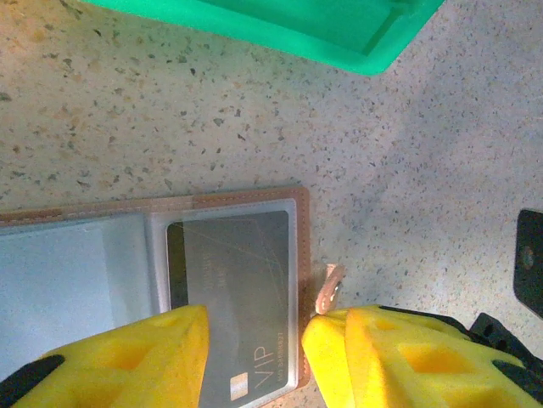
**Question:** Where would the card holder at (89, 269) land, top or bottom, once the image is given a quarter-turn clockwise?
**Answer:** Top

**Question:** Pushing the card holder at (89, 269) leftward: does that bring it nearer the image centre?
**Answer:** No

